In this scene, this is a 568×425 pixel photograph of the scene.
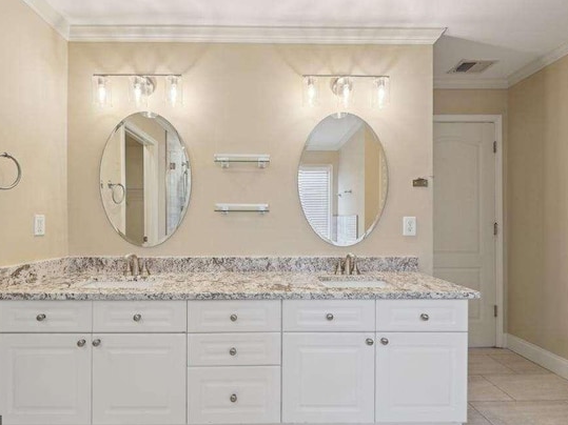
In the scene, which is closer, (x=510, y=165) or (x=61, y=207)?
(x=61, y=207)

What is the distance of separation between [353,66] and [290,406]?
6.62 ft

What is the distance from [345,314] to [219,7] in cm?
181

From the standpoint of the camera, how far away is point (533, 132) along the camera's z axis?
3.26 m

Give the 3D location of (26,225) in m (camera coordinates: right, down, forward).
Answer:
(-1.38, 0.07, 2.12)

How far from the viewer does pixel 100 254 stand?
2.51 m

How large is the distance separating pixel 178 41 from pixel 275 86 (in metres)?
0.67

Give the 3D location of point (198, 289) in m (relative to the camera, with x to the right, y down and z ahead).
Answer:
(-0.42, 0.38, 1.99)

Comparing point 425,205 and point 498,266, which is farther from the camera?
point 498,266

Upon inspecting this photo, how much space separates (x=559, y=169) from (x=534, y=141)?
1.21 ft

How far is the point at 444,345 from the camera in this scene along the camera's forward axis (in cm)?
200

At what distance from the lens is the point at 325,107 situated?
2571mm

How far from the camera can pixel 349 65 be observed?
8.48 feet

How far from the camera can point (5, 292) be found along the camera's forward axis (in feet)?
6.07

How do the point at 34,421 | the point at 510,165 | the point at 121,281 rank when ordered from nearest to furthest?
the point at 34,421
the point at 121,281
the point at 510,165

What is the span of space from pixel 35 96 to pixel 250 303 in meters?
1.64

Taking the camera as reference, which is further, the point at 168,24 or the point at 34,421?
the point at 168,24

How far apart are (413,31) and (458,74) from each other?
104cm

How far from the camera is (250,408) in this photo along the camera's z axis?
76.7 inches

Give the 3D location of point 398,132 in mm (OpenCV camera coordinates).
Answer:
(729, -513, 2595)

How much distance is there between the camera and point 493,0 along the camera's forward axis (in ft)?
7.38

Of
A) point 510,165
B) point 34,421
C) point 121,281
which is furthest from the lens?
point 510,165

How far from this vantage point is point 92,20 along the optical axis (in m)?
2.39
